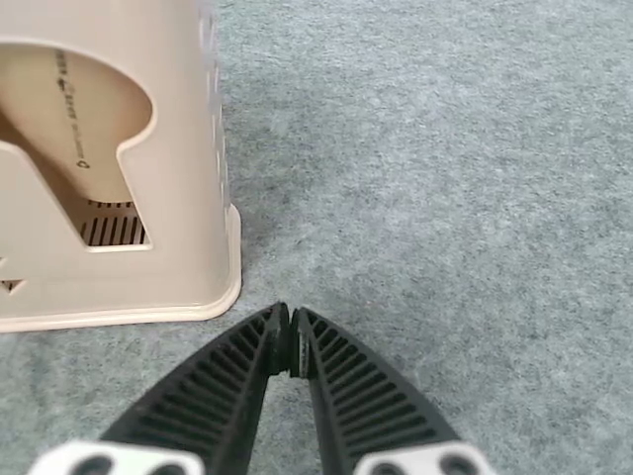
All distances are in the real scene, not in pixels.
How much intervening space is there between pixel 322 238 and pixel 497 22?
8.69 inches

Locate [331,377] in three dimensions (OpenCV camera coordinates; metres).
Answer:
(0.004, 0.032, 0.102)

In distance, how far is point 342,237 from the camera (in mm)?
219

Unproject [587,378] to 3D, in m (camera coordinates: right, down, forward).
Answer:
(0.112, 0.058, 0.183)

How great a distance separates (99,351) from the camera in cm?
18.6

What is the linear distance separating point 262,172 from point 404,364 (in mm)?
122

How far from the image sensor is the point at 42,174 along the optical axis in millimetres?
127

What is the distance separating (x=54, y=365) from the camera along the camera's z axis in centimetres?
18.3

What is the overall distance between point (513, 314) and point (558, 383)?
0.104 ft

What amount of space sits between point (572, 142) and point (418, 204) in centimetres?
10.2

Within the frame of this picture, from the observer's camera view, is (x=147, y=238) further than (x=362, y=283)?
No

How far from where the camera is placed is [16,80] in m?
0.103

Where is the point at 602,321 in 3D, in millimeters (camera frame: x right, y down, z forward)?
(126, 38, 196)

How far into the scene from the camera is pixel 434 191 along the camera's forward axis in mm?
235

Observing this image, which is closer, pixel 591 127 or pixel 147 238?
pixel 147 238

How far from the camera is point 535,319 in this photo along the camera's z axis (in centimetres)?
19.7

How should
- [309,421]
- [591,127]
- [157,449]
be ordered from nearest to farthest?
[157,449], [309,421], [591,127]

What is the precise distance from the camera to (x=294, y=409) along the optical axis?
17.5 cm

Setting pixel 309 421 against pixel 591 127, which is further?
pixel 591 127

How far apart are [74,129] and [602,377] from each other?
8.24 inches

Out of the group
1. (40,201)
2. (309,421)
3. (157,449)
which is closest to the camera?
(157,449)

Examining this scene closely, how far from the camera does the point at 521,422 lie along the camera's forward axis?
6.84 inches

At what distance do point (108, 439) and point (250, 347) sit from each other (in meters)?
0.040
